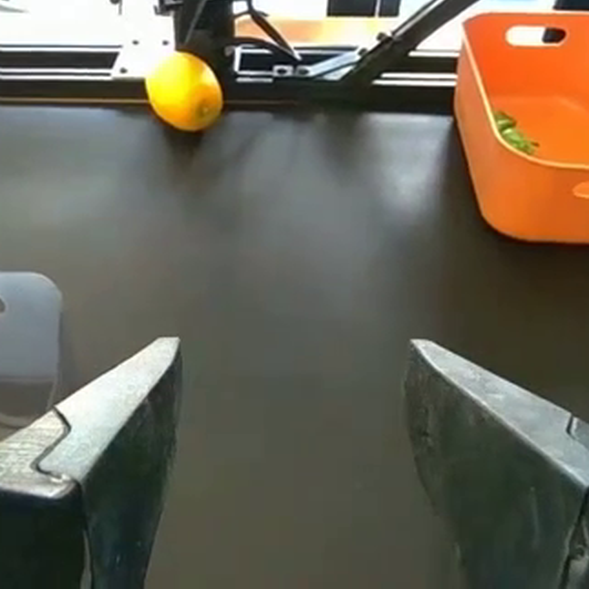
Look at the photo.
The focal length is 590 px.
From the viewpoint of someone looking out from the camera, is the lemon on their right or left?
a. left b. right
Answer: a
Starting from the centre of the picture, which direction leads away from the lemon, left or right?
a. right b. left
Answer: a
